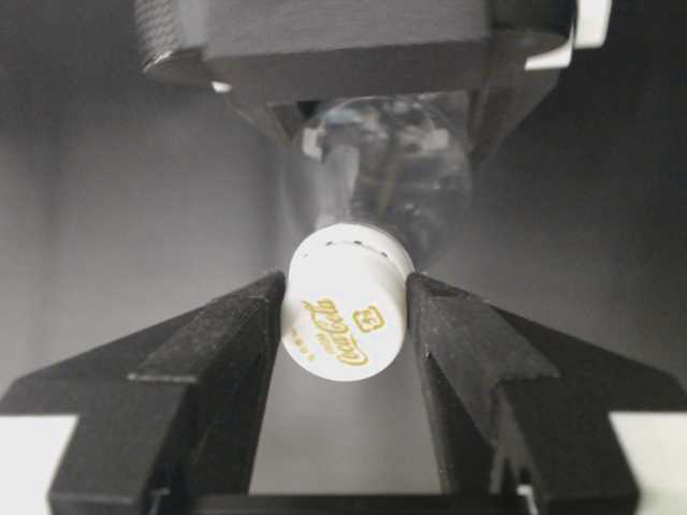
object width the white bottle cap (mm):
27
